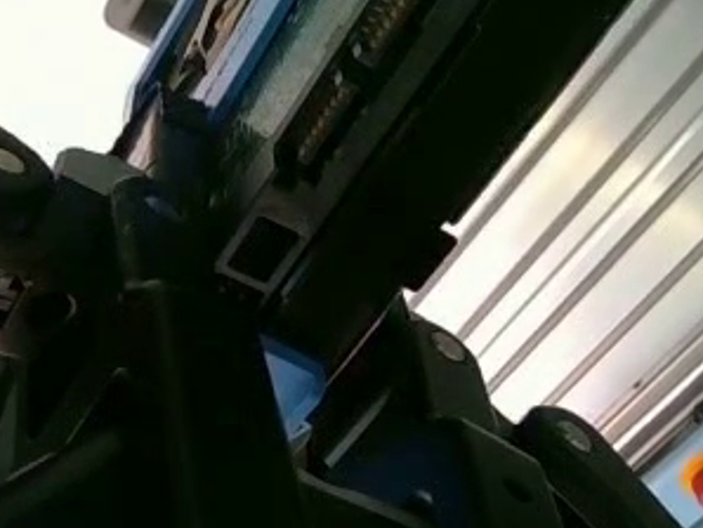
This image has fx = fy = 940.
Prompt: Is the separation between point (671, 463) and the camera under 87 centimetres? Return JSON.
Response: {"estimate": true}

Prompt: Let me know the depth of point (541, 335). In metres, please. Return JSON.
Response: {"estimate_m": 0.598}

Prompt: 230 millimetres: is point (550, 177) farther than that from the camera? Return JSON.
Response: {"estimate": true}

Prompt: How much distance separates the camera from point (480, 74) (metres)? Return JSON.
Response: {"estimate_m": 0.108}

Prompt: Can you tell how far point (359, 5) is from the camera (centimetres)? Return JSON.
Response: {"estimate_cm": 11.0}

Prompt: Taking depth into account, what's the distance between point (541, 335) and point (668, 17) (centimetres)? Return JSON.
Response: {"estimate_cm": 20.0}

